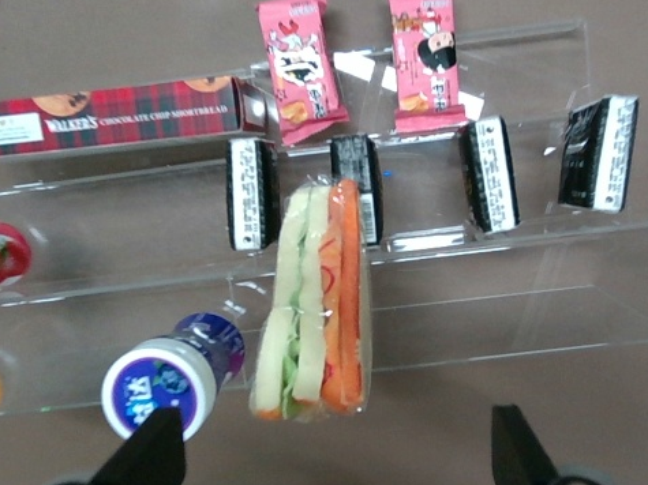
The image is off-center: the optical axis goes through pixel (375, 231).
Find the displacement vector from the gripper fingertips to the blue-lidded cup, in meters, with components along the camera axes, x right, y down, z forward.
(-0.101, 0.025, 0.113)
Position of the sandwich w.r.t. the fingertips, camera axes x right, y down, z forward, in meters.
(-0.021, -0.015, 0.122)
